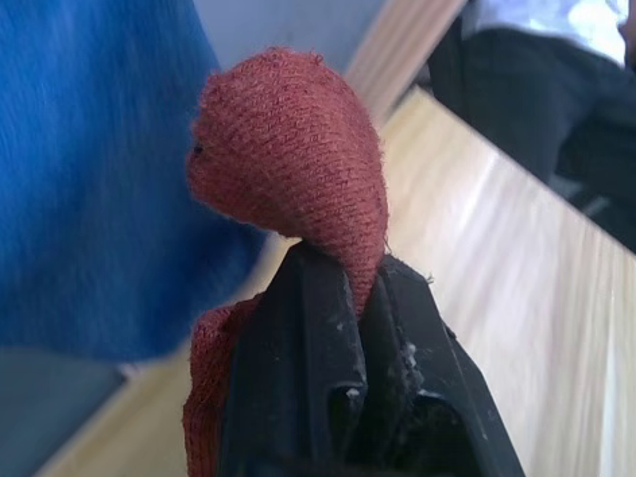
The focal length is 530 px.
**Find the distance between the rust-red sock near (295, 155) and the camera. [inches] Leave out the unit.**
3.0

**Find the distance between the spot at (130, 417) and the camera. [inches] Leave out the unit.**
8.6

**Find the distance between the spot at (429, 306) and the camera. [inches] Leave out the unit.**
2.9

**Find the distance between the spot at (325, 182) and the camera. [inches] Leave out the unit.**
3.0

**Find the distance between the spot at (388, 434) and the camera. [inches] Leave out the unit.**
2.5

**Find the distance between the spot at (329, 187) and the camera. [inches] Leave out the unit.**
3.0

